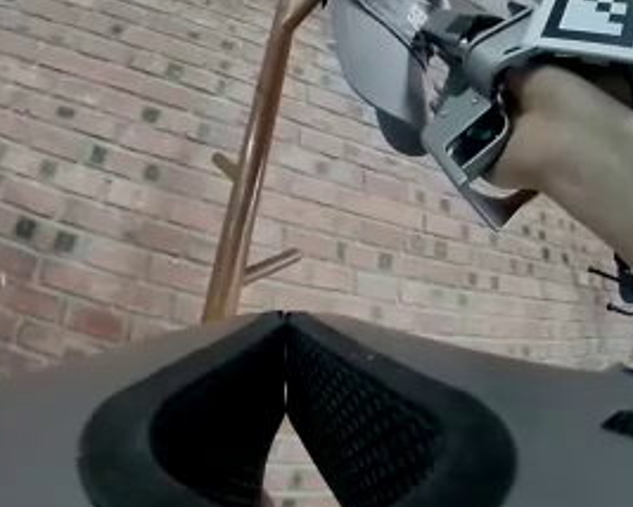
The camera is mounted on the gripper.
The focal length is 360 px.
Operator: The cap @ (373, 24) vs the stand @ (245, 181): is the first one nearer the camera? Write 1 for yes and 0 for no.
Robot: 1
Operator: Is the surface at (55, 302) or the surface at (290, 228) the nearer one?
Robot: surface at (55, 302)
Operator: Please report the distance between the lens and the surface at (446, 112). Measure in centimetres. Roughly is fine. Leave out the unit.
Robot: 21
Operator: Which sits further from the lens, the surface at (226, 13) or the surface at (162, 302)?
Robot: surface at (226, 13)
